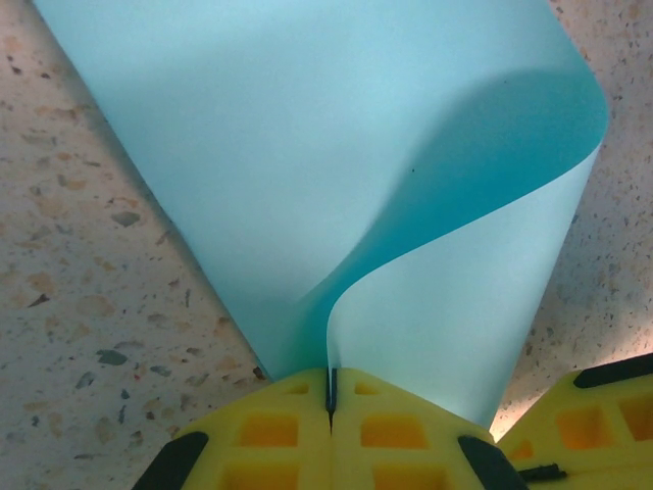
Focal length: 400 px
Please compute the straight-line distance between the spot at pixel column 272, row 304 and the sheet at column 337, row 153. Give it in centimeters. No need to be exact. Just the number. 3
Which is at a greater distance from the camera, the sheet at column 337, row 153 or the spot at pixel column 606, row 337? spot at pixel column 606, row 337
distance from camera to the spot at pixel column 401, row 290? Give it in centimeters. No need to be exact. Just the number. 10
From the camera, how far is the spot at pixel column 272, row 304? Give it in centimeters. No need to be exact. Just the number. 8
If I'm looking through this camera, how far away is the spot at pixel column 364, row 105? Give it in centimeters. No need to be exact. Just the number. 9
